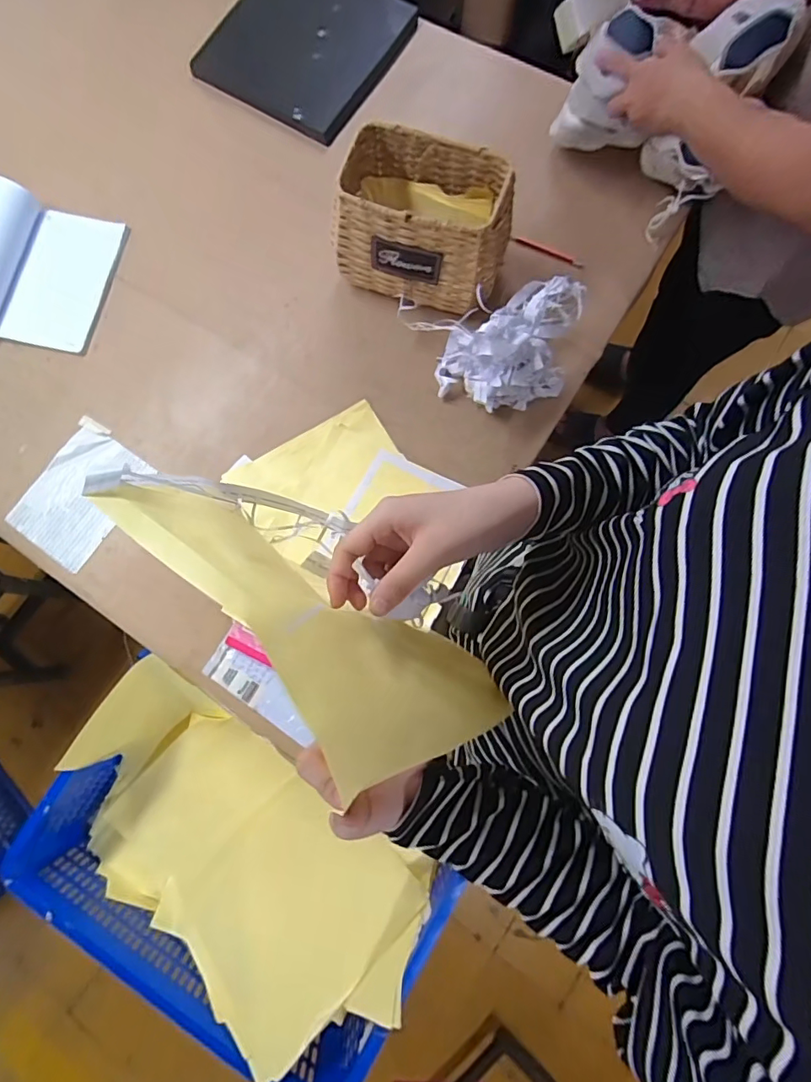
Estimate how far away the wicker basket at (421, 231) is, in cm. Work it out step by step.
Edges: (336, 197), (508, 244)
Real size ≈ 27.7 cm
Apparent size = √((508 - 336)² + (244 - 197)²) = 178 px
Focal length ≈ 510 px
Depth = focal length · real size / apparent size = 510 · 27.7 / 178 = 79.4 cm
